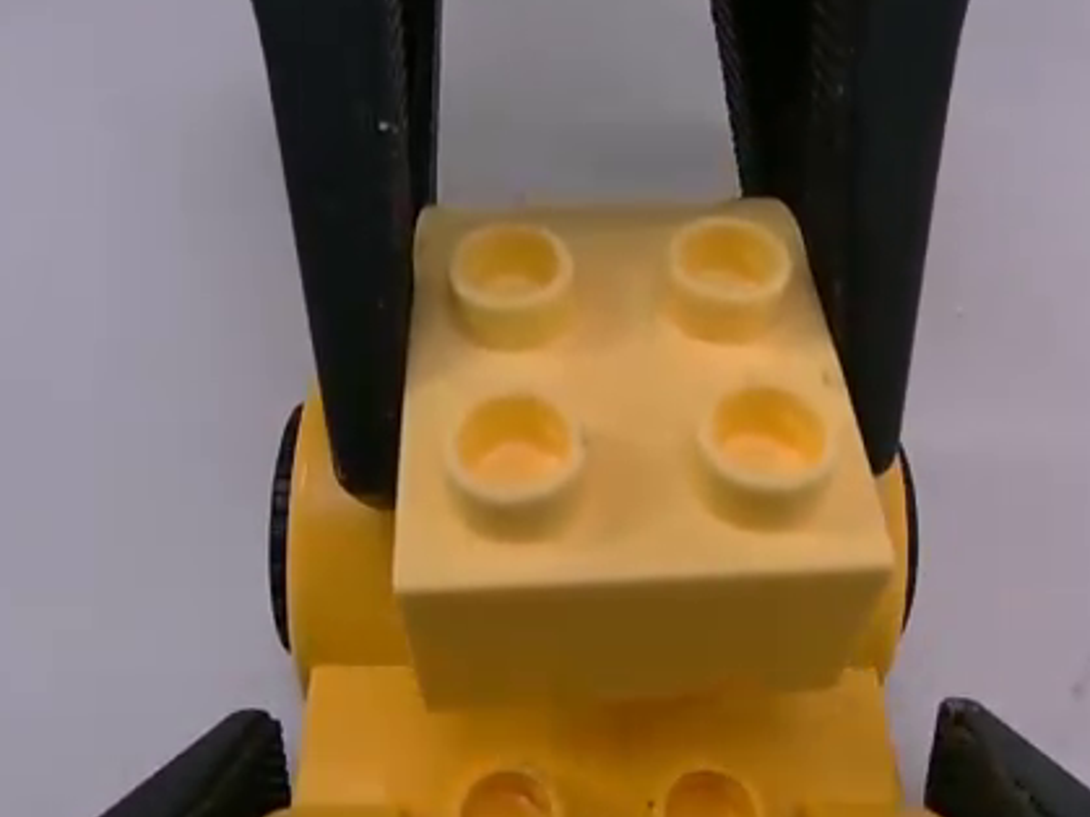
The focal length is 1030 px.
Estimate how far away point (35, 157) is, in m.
0.163
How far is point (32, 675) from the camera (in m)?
0.110
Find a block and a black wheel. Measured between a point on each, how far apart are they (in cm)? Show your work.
Block: pixel (641, 516), depth ≈ 6.8 cm
Black wheel: pixel (290, 438), depth ≈ 9.5 cm
Difference across the image ≈ 3.2 cm
Depth difference = 9.5 - 6.8 = 2.7 cm
Straight-line distance = √(difference across the image² + depth difference²) = √(3.2² + 2.7²) = 4.2 cm
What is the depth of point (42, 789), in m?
0.102
